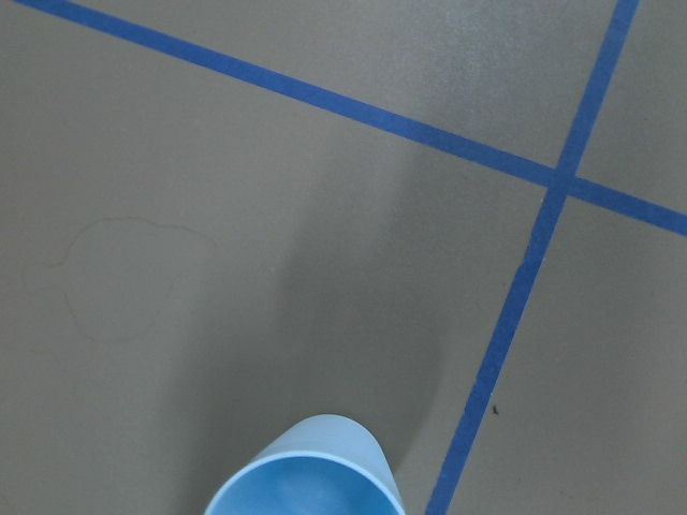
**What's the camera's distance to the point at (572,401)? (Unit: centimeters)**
24.6cm.

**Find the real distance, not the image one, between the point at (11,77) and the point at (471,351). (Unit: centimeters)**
29.0cm.

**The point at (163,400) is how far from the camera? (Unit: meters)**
0.262m.

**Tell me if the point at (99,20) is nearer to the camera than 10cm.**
Nope.

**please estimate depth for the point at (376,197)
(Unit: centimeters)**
25.6cm.

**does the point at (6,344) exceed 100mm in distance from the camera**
Yep.

